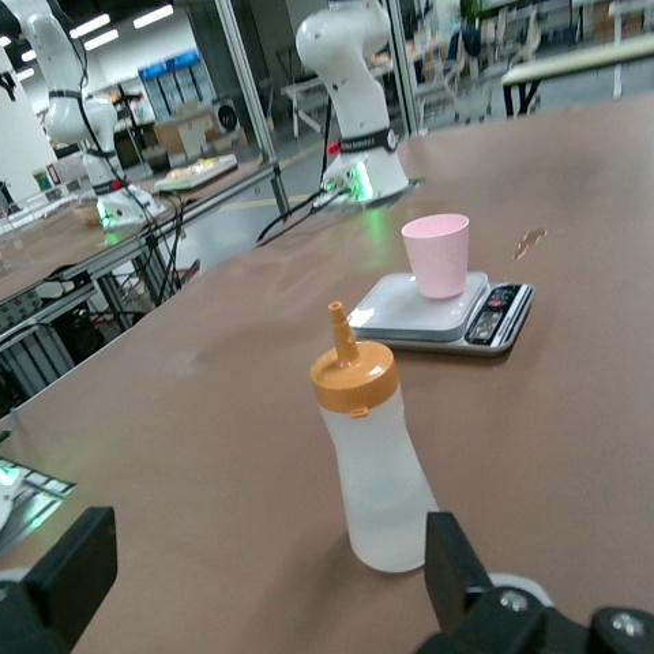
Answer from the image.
Q1. What side-to-side motion aligns the claw with the bottle at (x=390, y=500)?
1. 6.5 cm left
2. 6.5 cm right
A1. 2

Q2. In the direction the gripper is pointing, how far off is the bottle at (x=390, y=500)?
1. 5.1 cm
2. 17.6 cm
3. 9.5 cm
A2. 2

